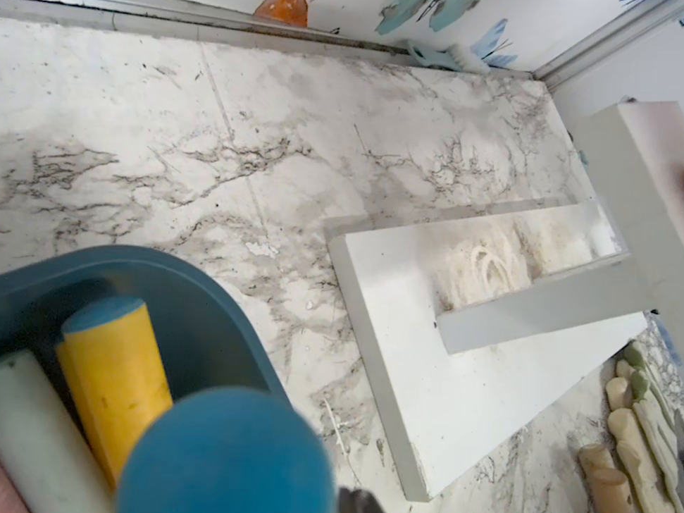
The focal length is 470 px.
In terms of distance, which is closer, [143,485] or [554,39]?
[143,485]

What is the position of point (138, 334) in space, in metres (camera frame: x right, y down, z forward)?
(-0.063, 0.022, 0.137)

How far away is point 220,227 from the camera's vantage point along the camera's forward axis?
0.827 ft

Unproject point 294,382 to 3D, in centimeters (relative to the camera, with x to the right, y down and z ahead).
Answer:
(-2.8, 6.3, 25.7)

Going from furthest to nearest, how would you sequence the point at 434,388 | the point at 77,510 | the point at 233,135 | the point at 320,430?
1. the point at 434,388
2. the point at 233,135
3. the point at 320,430
4. the point at 77,510

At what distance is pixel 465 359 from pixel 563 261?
236mm

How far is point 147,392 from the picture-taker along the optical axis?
0.140 m

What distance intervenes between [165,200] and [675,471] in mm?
556

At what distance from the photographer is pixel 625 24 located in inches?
28.54

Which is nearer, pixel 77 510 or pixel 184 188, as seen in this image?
pixel 77 510

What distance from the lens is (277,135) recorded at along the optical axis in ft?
1.014

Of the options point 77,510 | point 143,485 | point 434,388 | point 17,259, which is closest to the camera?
point 143,485

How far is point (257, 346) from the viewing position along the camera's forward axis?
165 mm

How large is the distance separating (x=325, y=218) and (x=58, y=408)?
7.95 inches

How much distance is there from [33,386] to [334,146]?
0.833 ft

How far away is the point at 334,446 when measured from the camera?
0.263 m

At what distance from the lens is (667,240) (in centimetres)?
19.8

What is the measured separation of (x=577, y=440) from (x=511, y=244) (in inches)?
6.57

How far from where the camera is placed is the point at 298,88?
1.117 ft

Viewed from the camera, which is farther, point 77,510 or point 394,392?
point 394,392

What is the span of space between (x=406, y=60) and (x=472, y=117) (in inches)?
3.69

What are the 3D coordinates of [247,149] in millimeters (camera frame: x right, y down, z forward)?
(-60, -62, 285)

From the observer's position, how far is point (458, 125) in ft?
1.660
